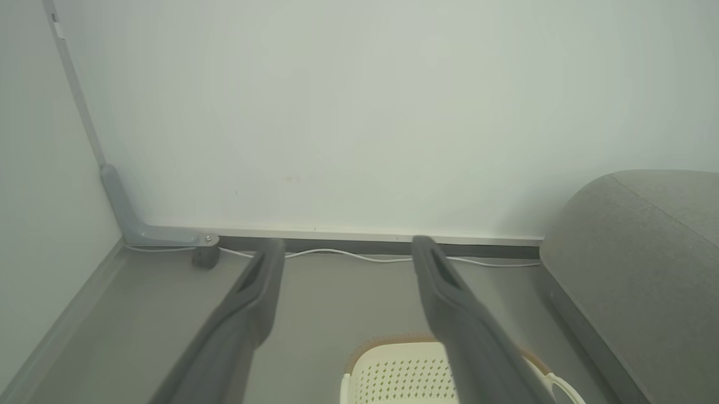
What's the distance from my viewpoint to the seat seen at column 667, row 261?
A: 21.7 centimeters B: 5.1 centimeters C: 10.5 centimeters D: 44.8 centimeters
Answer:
D
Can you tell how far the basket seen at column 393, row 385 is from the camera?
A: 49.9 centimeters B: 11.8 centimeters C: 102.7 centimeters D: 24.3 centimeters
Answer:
A
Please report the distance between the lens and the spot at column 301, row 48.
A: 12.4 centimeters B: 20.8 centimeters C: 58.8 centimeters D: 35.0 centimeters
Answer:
C
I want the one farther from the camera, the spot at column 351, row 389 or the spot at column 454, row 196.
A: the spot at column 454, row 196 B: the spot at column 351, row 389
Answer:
A
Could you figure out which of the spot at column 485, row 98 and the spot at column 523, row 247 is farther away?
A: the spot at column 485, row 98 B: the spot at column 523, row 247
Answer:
B
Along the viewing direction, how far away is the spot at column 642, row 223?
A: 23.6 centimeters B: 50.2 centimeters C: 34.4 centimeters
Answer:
B
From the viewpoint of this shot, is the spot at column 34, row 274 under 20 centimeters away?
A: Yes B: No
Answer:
B
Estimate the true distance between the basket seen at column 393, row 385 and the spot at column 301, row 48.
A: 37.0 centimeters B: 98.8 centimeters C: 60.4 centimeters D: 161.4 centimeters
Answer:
C
